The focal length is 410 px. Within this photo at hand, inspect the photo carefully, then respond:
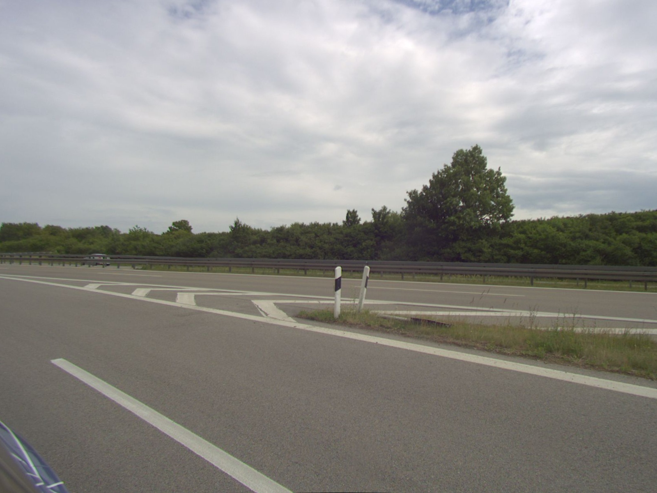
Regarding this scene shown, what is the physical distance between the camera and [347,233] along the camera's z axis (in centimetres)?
4657

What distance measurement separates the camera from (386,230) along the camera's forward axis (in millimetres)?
44768

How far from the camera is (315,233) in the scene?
49035 millimetres

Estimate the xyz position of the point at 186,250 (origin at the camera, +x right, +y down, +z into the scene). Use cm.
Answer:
(-1891, 55, 5564)

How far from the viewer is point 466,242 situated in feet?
126

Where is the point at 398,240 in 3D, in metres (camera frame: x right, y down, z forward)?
(7.47, -0.65, 42.86)

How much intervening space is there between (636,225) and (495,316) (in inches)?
1278

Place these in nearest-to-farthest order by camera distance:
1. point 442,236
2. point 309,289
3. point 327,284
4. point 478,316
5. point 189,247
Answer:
point 478,316, point 309,289, point 327,284, point 442,236, point 189,247

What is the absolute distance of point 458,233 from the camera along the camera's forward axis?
38.0 m

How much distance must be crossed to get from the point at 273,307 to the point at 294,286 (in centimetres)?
638

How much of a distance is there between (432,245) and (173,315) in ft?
110

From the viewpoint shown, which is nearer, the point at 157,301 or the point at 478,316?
the point at 478,316

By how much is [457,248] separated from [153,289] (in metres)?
29.2

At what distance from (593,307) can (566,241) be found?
25.2 m

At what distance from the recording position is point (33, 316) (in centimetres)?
939

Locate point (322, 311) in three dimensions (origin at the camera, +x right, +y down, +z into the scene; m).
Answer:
(-0.12, 1.42, 9.31)

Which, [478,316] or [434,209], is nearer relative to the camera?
[478,316]

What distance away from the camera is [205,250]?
54.4 meters

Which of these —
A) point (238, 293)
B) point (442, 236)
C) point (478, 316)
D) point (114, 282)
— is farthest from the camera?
point (442, 236)

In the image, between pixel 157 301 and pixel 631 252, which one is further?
pixel 631 252

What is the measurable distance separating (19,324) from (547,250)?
36.0 metres

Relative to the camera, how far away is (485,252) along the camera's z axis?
119 feet

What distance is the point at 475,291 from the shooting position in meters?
14.8
